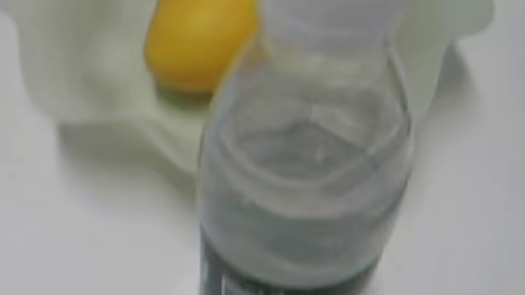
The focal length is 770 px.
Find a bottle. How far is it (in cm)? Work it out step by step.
Position in the image: (305, 155)
Edges: (211, 108), (409, 170)
Size in pixels = sqrt((409 - 211)^2 + (170 - 108)^2) = 207 px
Actual size: about 5.4 cm
Distance from the camera = focal length * actual size / size in pixels = 770 * 5.4 / 207 = 20.1 cm
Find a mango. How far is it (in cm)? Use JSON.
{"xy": [203, 21], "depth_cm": 32.1}
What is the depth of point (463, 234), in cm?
31.8
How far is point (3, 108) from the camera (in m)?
0.36
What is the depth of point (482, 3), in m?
0.32
